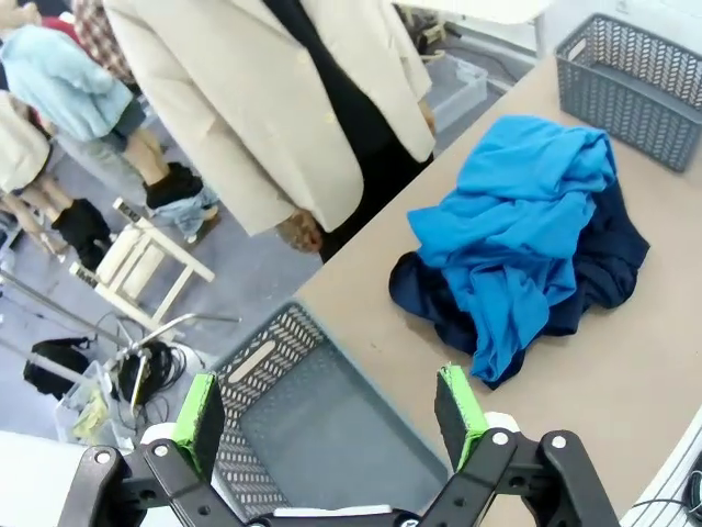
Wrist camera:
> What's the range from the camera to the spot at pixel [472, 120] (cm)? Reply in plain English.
The camera is 193.5 centimeters from the spot at pixel [472, 120].
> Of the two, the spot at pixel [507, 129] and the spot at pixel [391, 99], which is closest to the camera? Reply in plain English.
The spot at pixel [507, 129], I think.
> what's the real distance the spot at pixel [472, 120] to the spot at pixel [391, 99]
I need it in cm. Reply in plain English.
It's about 143.7 centimeters.
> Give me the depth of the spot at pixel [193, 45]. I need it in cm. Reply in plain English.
I'd say 48.1 centimeters.
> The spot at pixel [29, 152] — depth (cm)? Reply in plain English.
182.1 centimeters, roughly.
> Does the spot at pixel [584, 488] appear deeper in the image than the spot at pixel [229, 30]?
Nope
